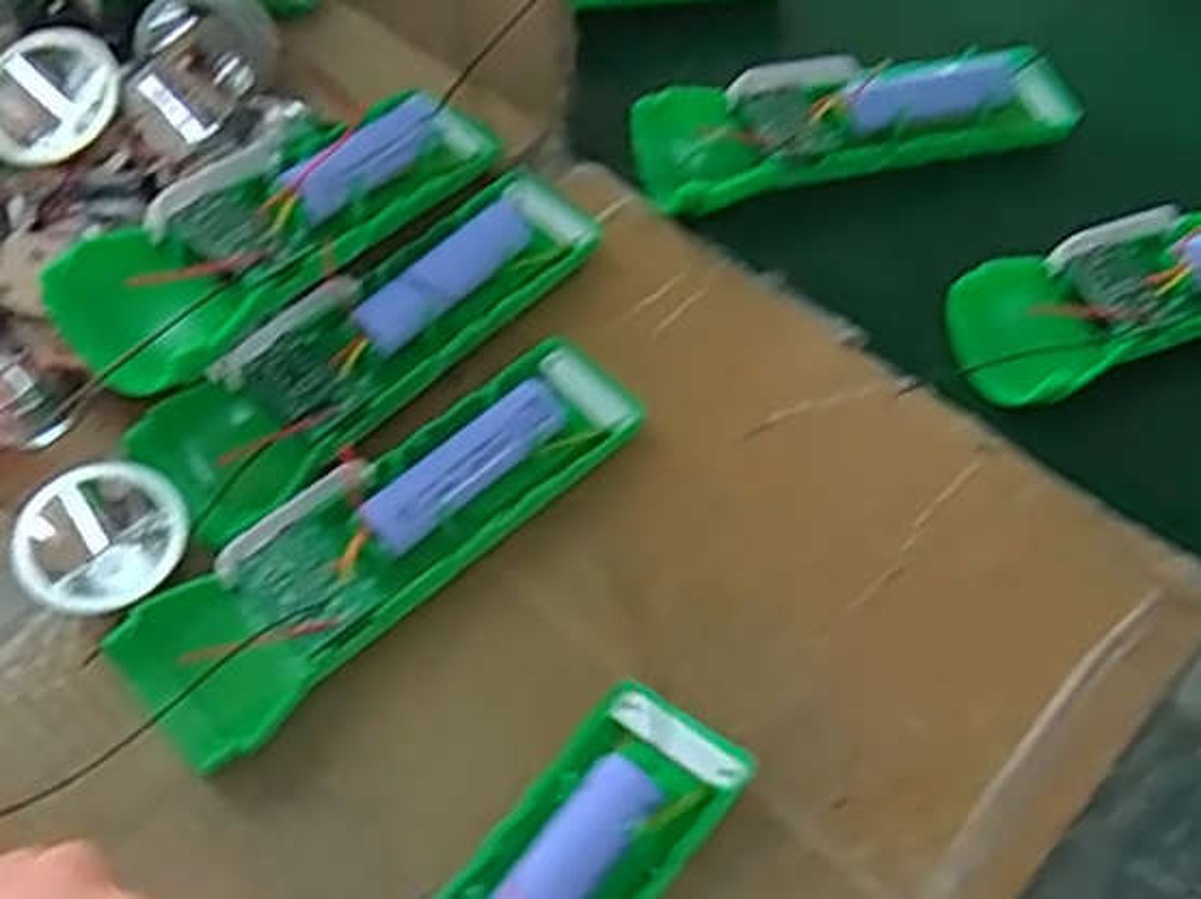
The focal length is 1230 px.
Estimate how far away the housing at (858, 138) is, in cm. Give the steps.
Edge pixels: (633, 159), (1057, 72)
True size ~ 16.0 cm
Size in pixels = sqrt((1057 - 633)**2 + (159 - 72)**2) = 433 px
Distance = focal length * true size / size in pixels = 1230 * 16.0 / 433 = 45.5 cm
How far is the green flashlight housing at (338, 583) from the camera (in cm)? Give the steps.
Edge pixels: (152, 709), (602, 370)
True size ~ 16.1 cm
Size in pixels = sqrt((602 - 152)**2 + (709 - 370)**2) = 563 px
Distance = focal length * true size / size in pixels = 1230 * 16.1 / 563 = 35.2 cm
